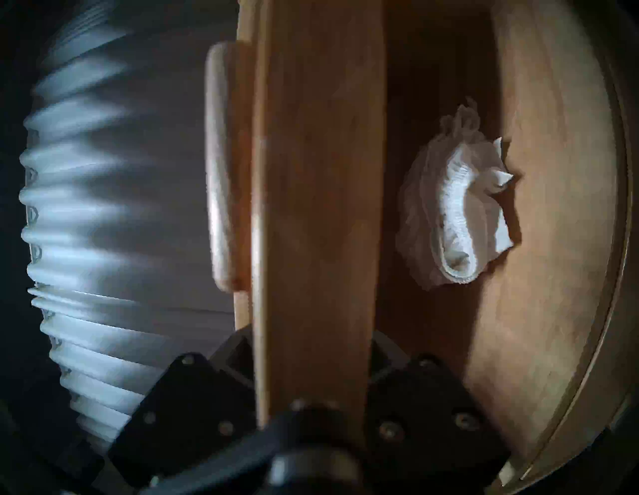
Q: What's the distance to the surface at (177, 352) from the camera position (millimetres)? Reply in plain English.
A: The picture puts the surface at (177, 352) at a depth of 1031mm.
Q: The surface at (133, 100) is how far from the camera (millimetres)? Reply in plain English.
A: In camera coordinates, the surface at (133, 100) has a depth of 879mm.
Q: Can you tell if the surface at (147, 258) is closer to the camera than the surface at (534, 147)?
A: Nope.
Q: Please report the distance between the lens and the surface at (137, 240). In millimetres, please. Reply in plain English.
A: The surface at (137, 240) lies at roughly 986mm from the camera.
